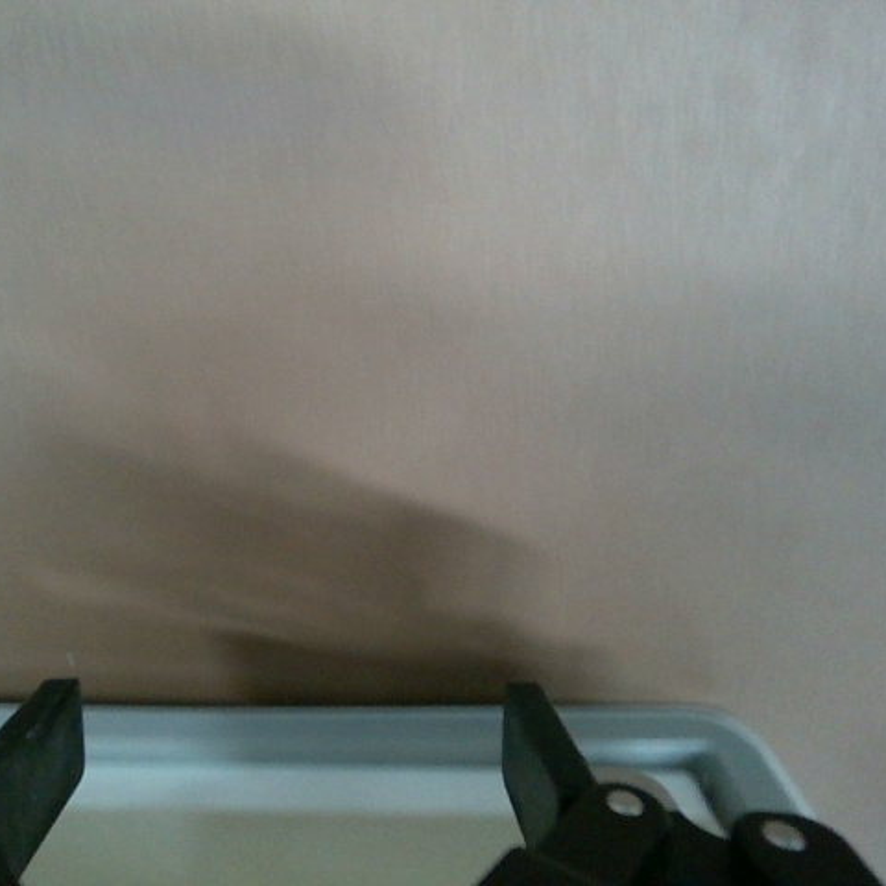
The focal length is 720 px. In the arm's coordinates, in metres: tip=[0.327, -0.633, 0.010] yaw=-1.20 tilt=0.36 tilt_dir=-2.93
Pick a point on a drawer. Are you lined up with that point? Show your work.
Drawer: at (298, 735)
Where the gripper would land: (302, 661)
Error right in the picture ≈ -0.001 m
Error up in the picture ≈ -0.018 m
Picture right, in the arm's axes = (cos(yaw), sin(yaw)) = (cos(-1.20), sin(-1.20)) = (0.362, -0.932)
Picture up, in the arm's axes = (-sin(yaw), cos(yaw)) = (0.932, 0.362)
Move = error right * picture right + error up * picture up = -0.001 * (0.362, -0.932) + (-0.018) * (0.932, 0.362) = (-0.017, -0.006) m
New position = tip + move = (0.327, -0.633) + (-0.017, -0.006) = (0.310, -0.639) m
Distance to move = sqrt((-0.017)^2 + (-0.006)^2) = 0.018 m
Lined up (within 0.02 m)? 0.018 < 0.02, so yes
